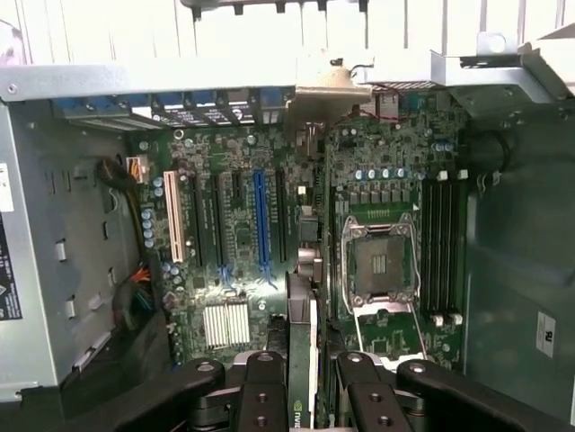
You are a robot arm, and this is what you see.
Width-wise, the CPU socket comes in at 78 mm.
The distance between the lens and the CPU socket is 360 mm.
